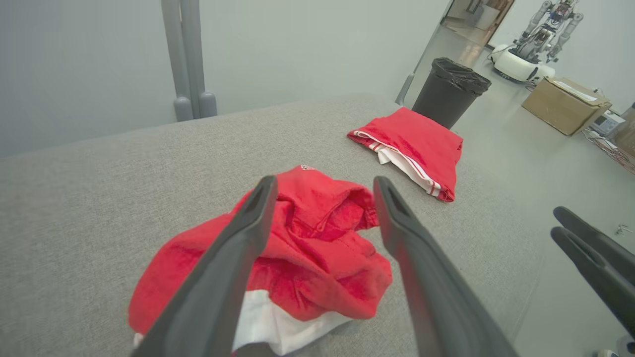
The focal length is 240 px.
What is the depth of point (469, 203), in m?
0.39
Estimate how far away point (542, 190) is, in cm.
123.4
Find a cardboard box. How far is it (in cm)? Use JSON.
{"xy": [563, 101], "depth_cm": 178.3}
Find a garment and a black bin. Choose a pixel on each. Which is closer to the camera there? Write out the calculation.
Garment: at (317, 238), depth ≈ 17.0 cm
Black bin: at (449, 89), depth ≈ 109.0 cm
Depths: 17.0 < 109.0
Closer to the camera: garment
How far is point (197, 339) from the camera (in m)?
0.05
